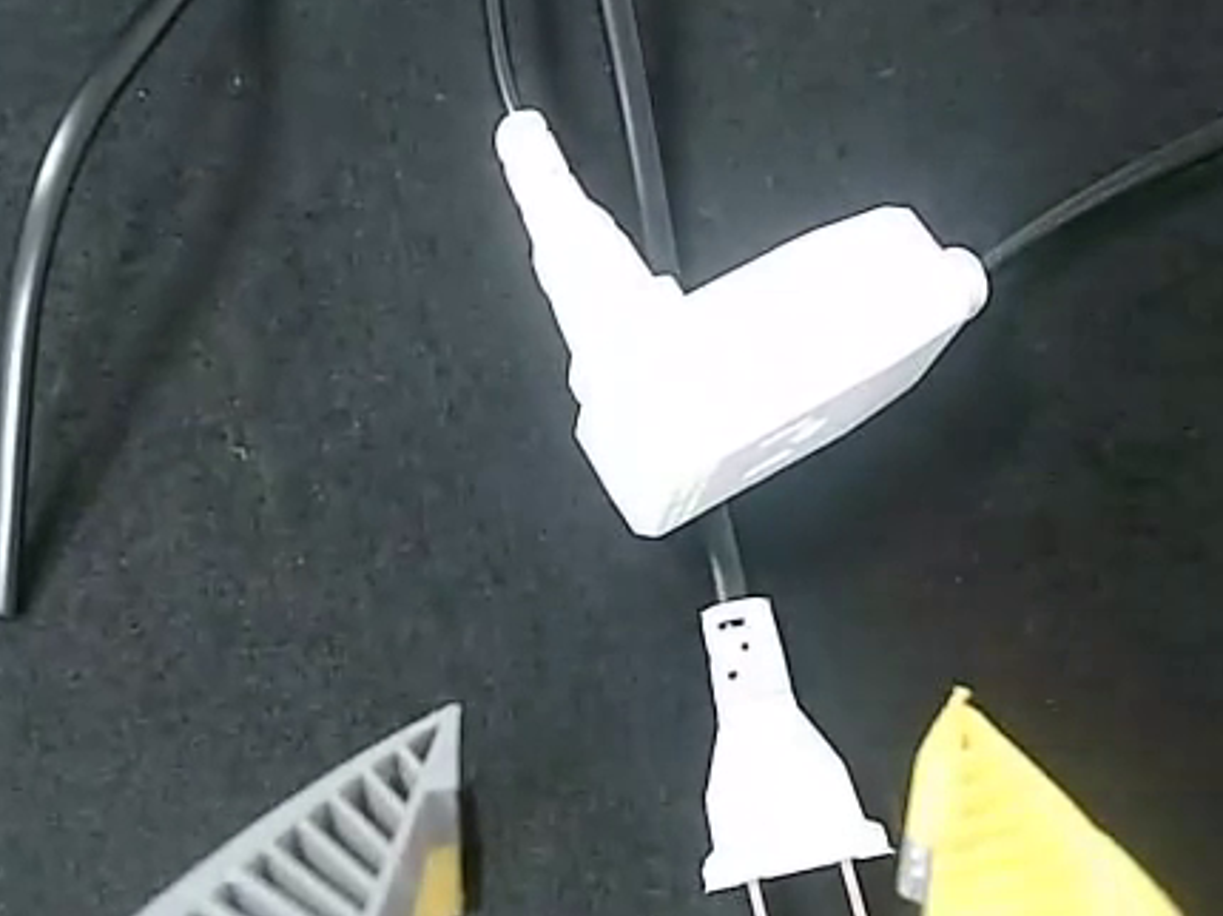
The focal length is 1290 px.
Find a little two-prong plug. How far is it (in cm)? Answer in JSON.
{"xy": [789, 797], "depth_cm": 17.5}
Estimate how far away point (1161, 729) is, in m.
0.180
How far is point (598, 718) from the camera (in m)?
0.185
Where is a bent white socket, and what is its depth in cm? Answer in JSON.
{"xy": [755, 379], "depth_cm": 16.5}
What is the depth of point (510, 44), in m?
0.201
